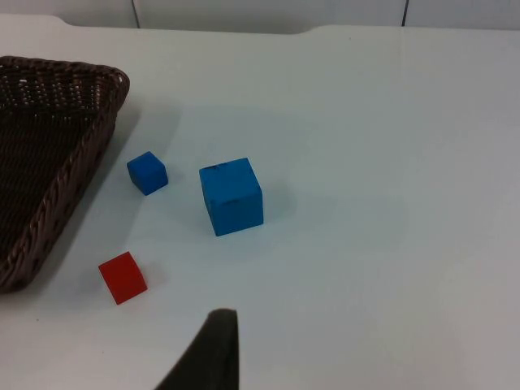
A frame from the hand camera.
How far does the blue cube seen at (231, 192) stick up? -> Approximately 5.1 centimetres
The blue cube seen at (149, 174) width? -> Approximately 3.7 centimetres
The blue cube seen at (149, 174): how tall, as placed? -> Approximately 2.9 centimetres
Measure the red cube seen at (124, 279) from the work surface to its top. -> Approximately 2.8 centimetres
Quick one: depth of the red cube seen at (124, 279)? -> Approximately 43.1 centimetres
